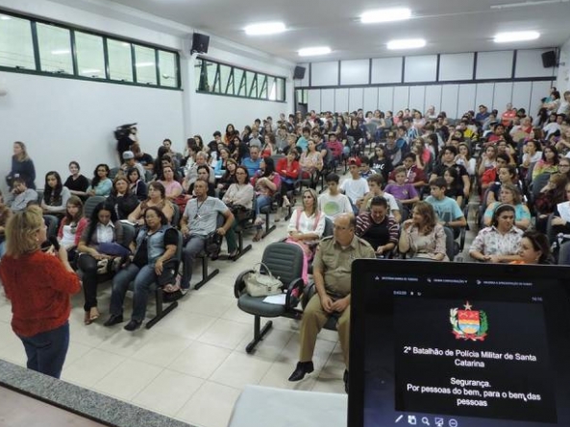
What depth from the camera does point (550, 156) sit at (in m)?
5.96

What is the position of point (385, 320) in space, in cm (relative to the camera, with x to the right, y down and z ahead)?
(16, 17, 66)

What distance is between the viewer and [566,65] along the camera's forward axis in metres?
11.7

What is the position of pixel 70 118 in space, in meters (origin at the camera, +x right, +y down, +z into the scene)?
(-3.89, -1.73, 7.46)

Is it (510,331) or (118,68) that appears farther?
(118,68)

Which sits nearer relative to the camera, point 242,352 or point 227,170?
point 242,352

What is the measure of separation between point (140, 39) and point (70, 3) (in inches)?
71.7

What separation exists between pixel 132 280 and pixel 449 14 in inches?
316

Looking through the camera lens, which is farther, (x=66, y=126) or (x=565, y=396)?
(x=66, y=126)

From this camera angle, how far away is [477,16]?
335 inches

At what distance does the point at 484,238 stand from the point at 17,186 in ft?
20.1

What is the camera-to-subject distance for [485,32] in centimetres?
1020

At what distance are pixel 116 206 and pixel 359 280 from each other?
508 cm

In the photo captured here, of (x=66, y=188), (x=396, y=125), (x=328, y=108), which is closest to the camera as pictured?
(x=66, y=188)

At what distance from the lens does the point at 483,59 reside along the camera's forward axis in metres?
13.6

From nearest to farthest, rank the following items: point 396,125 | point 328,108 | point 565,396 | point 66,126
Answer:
point 565,396, point 66,126, point 396,125, point 328,108

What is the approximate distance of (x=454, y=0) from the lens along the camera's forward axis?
722 centimetres

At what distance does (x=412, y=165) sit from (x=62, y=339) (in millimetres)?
5726

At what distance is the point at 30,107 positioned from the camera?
6780 mm

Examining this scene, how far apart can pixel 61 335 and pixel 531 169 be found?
22.1 feet

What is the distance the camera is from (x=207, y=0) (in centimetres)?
714

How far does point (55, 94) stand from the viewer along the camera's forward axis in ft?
23.4

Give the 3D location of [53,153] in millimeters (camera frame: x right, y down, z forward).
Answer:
(-4079, -1066, 7242)
